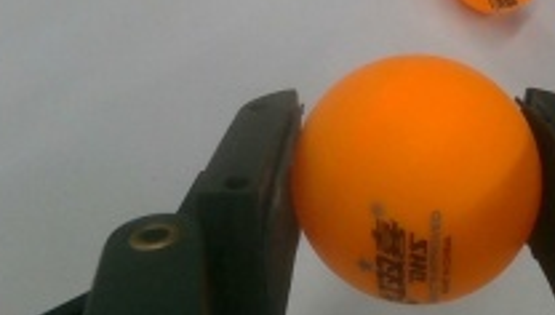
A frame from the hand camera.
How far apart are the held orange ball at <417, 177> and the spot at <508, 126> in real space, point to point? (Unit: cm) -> 1.6
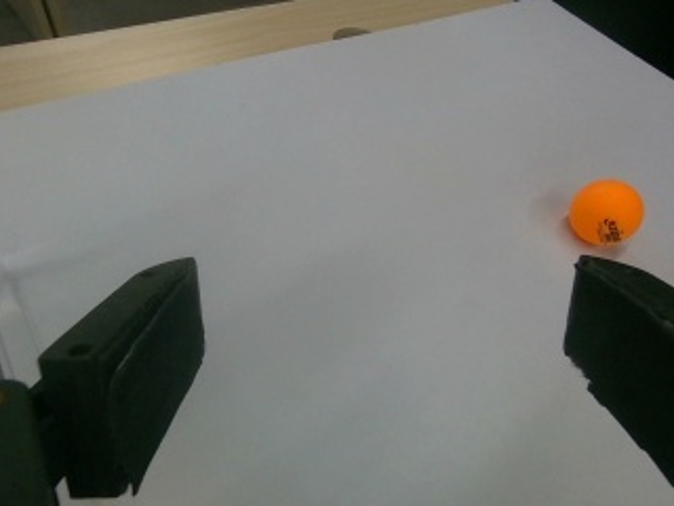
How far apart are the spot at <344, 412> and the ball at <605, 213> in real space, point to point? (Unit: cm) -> 18.8
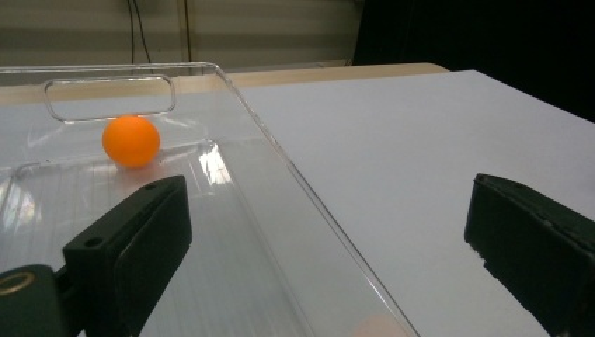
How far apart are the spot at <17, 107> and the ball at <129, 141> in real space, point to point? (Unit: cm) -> 7.4
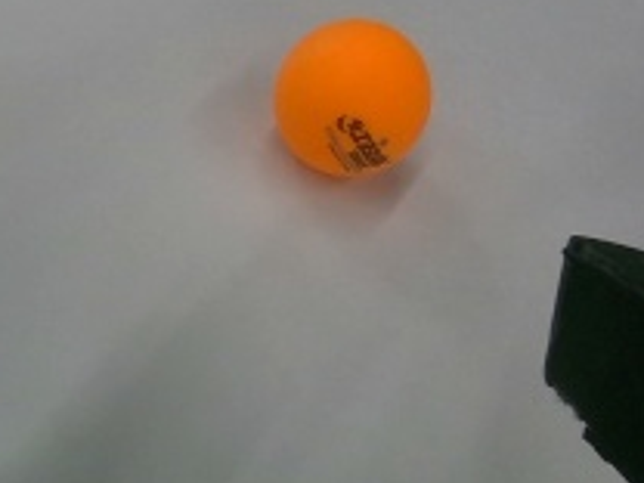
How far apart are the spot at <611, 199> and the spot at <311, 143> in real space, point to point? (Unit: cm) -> 10.0
